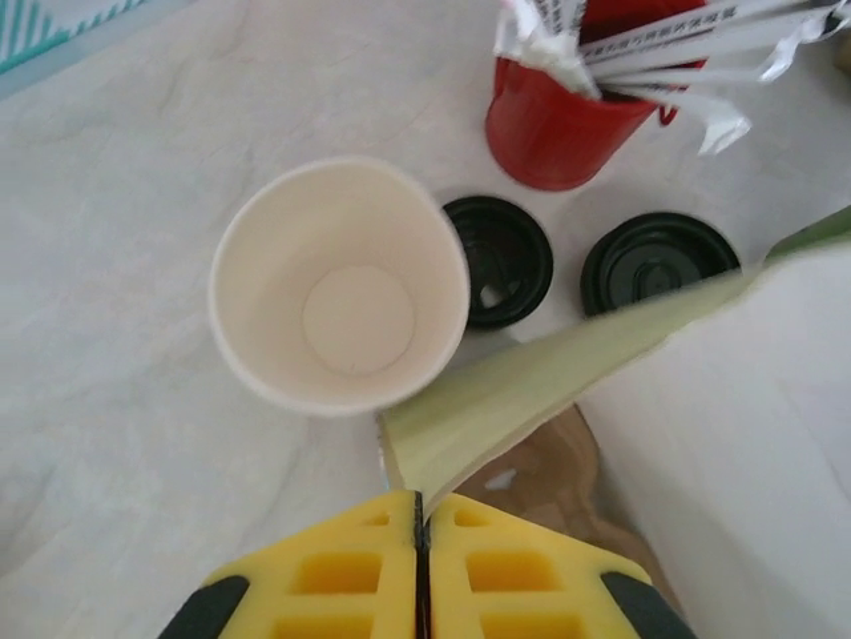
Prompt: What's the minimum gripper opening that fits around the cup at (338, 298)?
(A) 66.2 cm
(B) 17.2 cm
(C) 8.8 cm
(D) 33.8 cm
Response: (C)

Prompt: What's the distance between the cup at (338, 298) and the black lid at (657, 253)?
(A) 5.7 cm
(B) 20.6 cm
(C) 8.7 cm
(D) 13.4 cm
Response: (B)

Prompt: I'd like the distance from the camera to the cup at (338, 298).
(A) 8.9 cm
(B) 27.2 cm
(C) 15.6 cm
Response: (B)

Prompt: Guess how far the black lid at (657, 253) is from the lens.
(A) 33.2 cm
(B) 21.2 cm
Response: (A)

